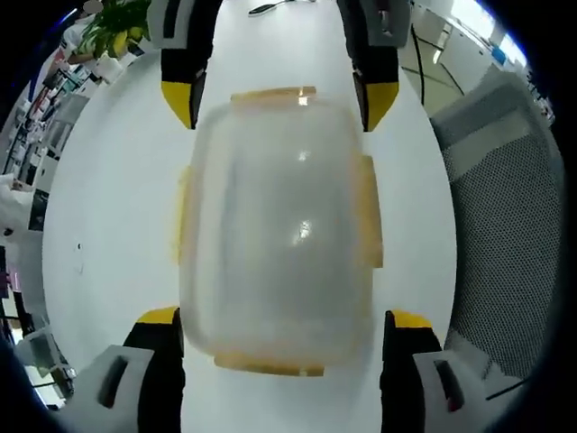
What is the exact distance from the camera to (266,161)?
18.2 centimetres

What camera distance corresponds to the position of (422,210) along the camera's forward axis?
158 mm

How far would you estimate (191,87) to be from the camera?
0.244ft

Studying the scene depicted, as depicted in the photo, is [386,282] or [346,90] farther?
[346,90]

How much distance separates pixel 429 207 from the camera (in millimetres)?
157

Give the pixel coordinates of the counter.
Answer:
[108, 180]

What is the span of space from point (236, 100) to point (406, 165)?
217mm

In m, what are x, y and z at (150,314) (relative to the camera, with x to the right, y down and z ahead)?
(-0.069, 0.046, 0.071)

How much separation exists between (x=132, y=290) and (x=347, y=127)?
0.326 meters

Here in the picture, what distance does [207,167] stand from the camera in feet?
0.618

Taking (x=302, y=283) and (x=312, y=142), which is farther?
(x=312, y=142)

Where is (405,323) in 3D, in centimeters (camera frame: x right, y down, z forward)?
(6.1, 5.1, 7.3)

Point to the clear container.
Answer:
(275, 225)

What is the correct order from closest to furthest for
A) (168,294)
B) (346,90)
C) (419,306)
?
1. (419,306)
2. (168,294)
3. (346,90)

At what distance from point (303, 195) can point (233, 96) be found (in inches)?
6.61

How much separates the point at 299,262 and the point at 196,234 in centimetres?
10.4

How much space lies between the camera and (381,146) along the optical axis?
17.4 cm

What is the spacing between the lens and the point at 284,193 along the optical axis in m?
0.174

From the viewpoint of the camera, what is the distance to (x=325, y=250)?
161mm
